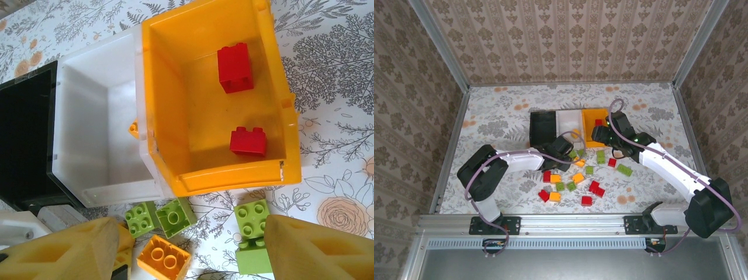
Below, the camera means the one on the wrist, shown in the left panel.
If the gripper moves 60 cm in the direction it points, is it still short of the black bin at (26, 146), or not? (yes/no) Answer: no
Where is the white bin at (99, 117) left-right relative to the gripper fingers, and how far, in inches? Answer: From here, 4.8 in left.
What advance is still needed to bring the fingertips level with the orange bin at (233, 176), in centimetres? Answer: 10.4 cm or so.
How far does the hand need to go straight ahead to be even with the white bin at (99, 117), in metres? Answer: Roughly 0.229 m ahead of the tips.
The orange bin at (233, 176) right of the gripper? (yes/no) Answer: yes
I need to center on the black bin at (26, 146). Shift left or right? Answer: Hmm, left.
